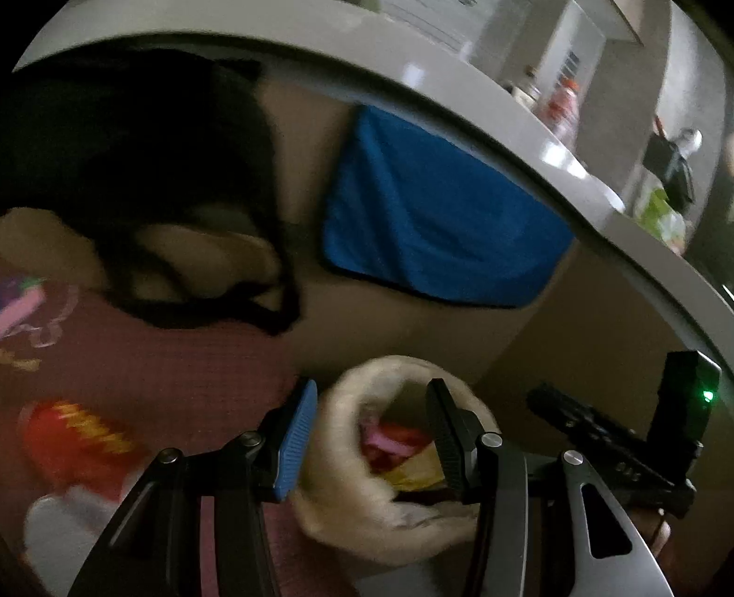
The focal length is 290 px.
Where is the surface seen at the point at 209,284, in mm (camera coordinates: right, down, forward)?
(-174, -17, 284)

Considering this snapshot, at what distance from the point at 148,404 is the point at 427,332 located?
361 millimetres

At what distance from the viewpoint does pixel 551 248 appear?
1.157 ft

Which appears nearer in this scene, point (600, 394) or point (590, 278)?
point (600, 394)

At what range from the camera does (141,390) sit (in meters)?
0.191

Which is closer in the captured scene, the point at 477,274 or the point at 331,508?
the point at 331,508

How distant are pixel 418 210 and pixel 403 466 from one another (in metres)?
0.287

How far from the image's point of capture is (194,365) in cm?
23.8

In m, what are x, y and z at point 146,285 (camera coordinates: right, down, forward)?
(-0.248, -0.017, 0.253)

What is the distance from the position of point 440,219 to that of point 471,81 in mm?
150

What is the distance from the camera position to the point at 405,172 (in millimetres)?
251

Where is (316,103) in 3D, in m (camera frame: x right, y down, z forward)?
(-0.044, -0.169, 0.204)

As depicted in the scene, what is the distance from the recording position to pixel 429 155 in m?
0.246

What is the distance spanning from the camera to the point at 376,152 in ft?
0.764

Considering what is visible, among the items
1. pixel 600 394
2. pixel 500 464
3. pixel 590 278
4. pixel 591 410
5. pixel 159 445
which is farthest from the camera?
pixel 590 278

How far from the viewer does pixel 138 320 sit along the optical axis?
0.241m

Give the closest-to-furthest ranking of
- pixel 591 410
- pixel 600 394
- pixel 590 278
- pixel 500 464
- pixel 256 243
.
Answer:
pixel 500 464 → pixel 591 410 → pixel 256 243 → pixel 600 394 → pixel 590 278

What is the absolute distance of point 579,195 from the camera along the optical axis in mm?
286

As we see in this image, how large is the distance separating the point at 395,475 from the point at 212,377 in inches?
8.91

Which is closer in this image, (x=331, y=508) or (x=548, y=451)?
(x=331, y=508)

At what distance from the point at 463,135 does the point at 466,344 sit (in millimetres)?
327

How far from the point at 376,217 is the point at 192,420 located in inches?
9.94

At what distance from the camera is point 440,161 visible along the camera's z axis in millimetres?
251
